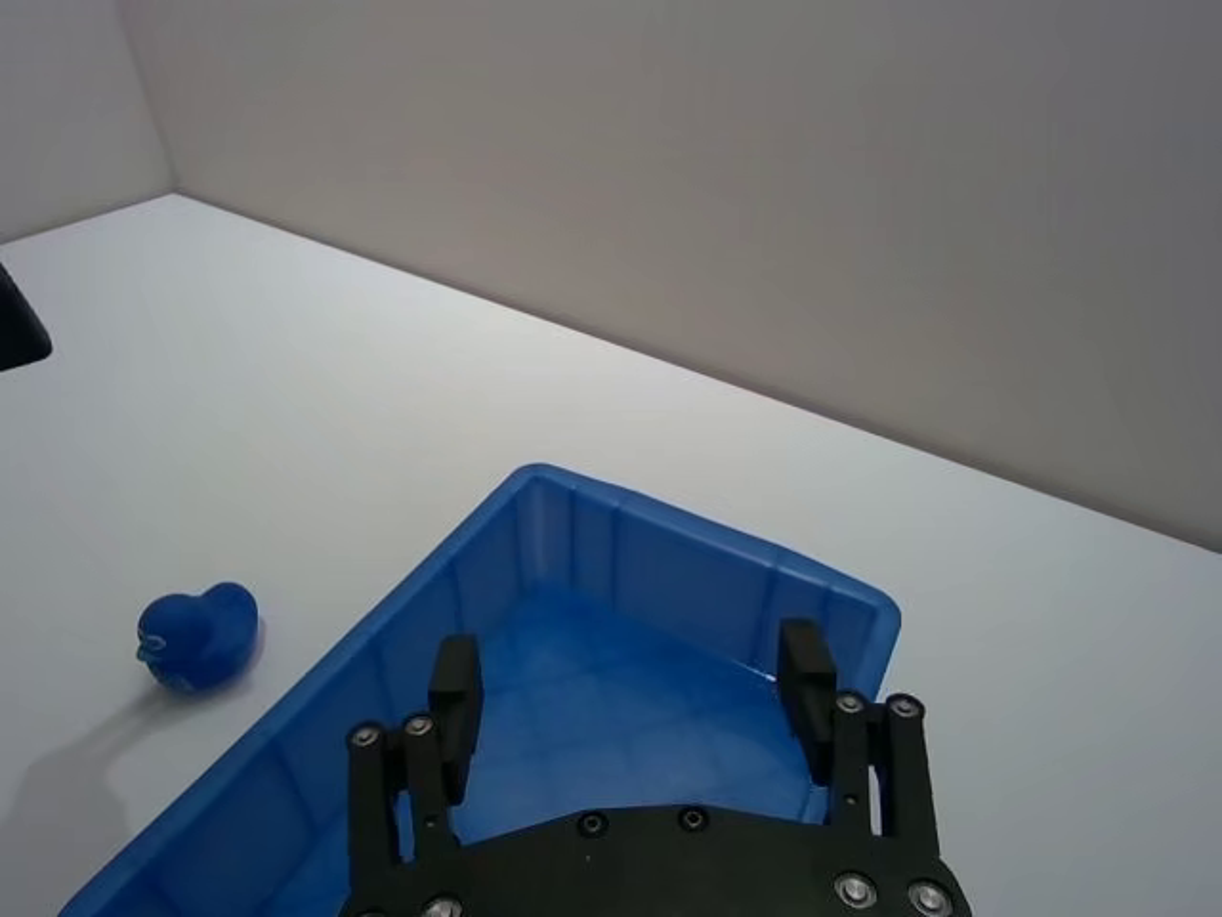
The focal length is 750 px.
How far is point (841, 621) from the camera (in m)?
0.30
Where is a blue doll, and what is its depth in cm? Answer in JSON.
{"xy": [197, 637], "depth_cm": 31.9}
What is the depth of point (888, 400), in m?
0.48
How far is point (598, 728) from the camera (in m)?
0.32
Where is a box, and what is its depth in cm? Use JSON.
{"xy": [631, 562], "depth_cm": 34.6}
